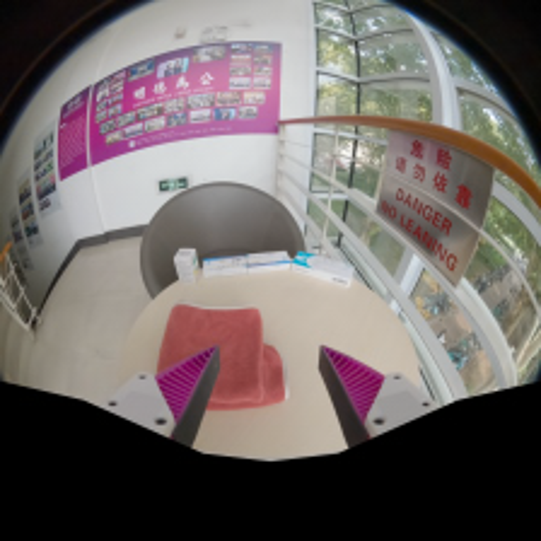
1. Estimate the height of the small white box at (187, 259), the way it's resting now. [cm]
Its top is 7.2 cm up.
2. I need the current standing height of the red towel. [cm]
I'd say 5.1 cm.
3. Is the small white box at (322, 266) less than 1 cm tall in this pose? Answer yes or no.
no
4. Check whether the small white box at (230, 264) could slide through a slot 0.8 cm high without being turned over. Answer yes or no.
no
